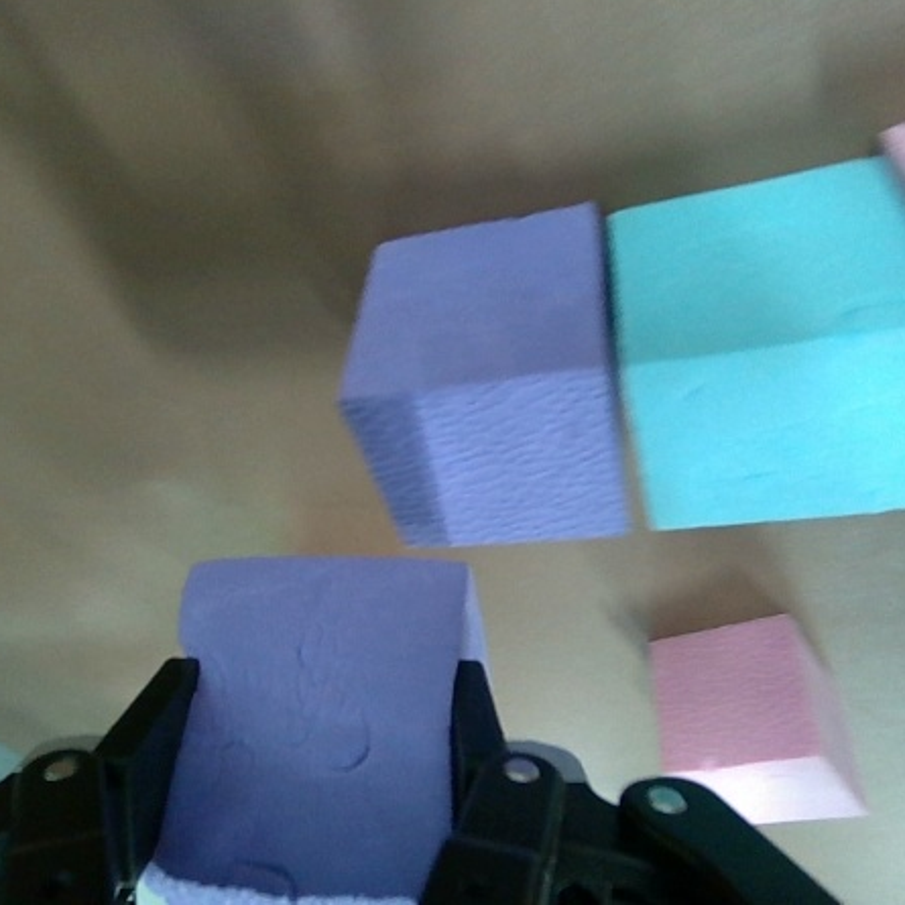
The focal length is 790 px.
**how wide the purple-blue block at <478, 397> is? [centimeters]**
5.9 cm

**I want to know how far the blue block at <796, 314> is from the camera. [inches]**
6.2 in

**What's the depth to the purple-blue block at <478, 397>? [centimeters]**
17.1 cm

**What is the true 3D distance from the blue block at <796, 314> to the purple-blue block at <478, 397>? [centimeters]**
6.5 cm

